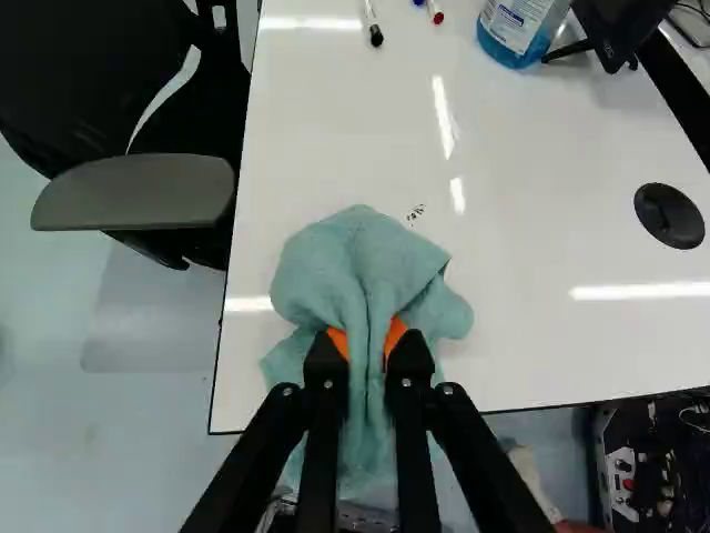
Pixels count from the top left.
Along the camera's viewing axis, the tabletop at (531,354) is 9.7in out.
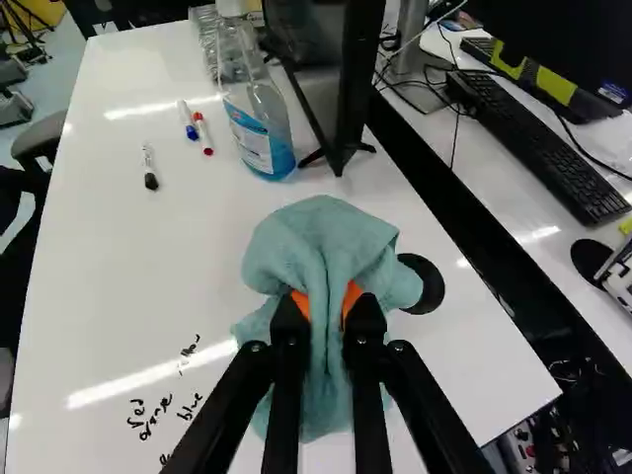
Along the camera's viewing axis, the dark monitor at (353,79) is 10.1in out.
